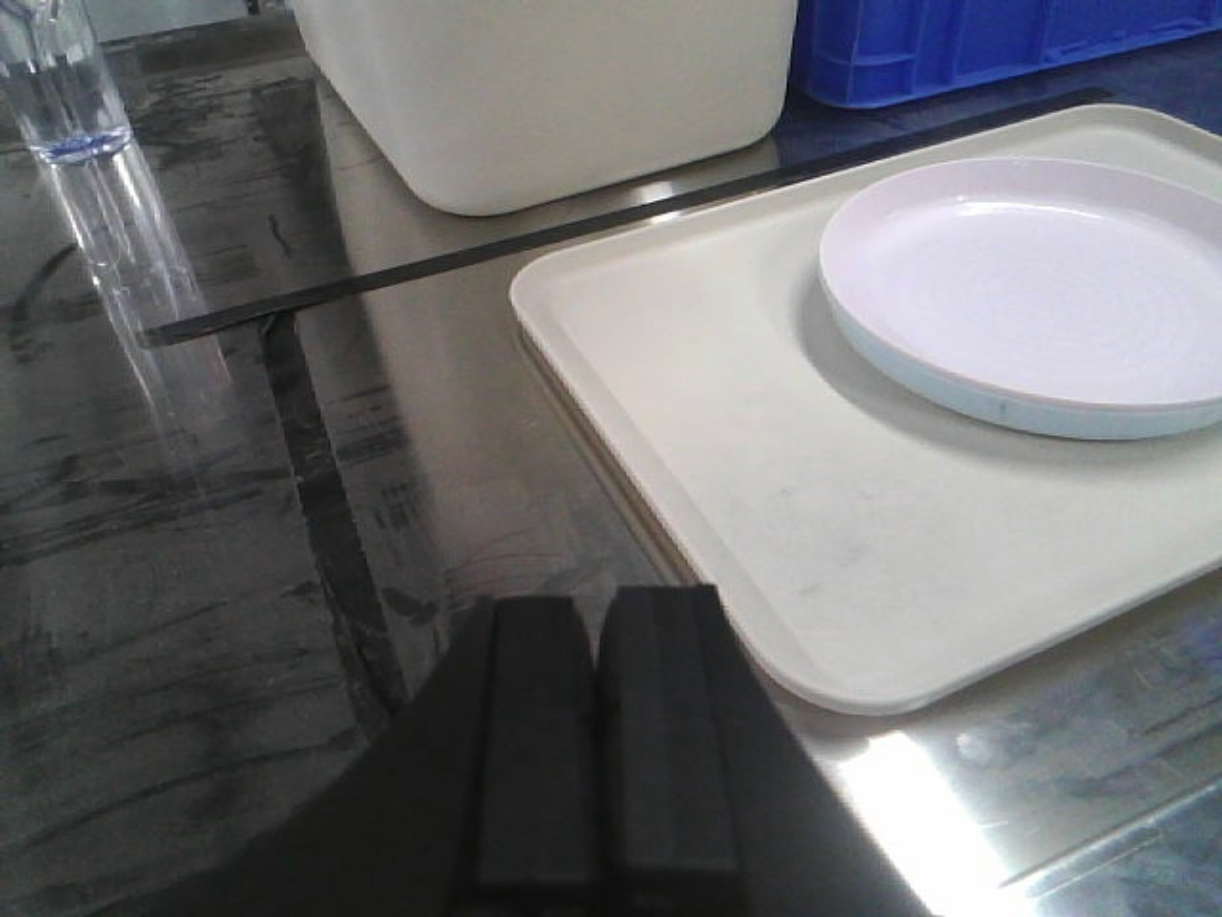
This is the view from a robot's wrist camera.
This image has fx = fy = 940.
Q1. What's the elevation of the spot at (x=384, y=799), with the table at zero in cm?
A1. 17 cm

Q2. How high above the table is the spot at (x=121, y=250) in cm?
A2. 0 cm

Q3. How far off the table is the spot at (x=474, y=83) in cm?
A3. 7 cm

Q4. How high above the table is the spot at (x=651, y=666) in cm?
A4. 16 cm

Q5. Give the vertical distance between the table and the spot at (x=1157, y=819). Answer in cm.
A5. 0 cm

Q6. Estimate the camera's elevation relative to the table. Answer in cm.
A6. 24 cm

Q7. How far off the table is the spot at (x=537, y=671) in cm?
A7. 16 cm

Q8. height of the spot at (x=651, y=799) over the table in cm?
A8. 16 cm

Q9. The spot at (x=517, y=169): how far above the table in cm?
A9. 3 cm

